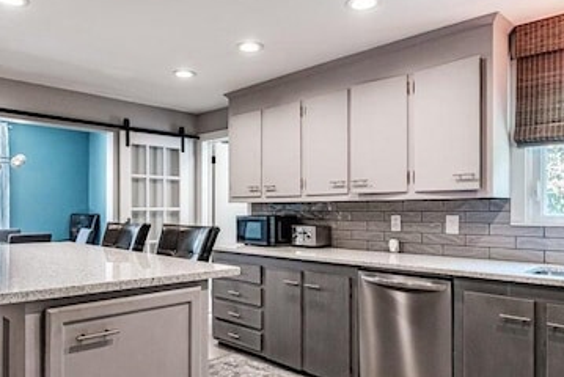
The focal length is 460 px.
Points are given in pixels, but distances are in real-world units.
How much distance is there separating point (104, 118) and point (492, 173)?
3556mm

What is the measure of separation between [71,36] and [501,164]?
2859 millimetres

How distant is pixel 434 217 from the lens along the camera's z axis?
3.36 m

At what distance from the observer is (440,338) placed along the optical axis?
2582mm

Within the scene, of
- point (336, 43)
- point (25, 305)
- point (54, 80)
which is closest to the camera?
point (25, 305)

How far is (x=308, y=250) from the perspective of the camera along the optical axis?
12.1ft

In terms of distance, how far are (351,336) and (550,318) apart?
1.18m

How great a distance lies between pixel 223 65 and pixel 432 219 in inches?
77.8

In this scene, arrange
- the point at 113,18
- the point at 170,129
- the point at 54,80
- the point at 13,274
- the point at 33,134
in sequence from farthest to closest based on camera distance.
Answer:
the point at 33,134 > the point at 170,129 > the point at 54,80 > the point at 113,18 > the point at 13,274

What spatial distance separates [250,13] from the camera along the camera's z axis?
2.75 m

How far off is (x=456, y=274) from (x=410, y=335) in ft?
1.55

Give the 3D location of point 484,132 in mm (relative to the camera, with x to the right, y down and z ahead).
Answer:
(1190, -324, 2844)

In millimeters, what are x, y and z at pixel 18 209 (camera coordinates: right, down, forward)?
(-3687, 299, 6178)

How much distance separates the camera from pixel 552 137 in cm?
285

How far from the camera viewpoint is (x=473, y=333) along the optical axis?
246 centimetres

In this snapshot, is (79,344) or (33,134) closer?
(79,344)

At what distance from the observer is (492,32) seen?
284cm

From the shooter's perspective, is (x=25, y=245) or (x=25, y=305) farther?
(x=25, y=245)

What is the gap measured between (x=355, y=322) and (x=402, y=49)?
1846 millimetres

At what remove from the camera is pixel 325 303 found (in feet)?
10.3

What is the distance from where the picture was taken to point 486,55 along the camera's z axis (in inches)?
113

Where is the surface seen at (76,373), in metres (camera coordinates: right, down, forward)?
(-0.65, 0.58, 1.38)

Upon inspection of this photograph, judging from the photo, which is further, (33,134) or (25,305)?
(33,134)
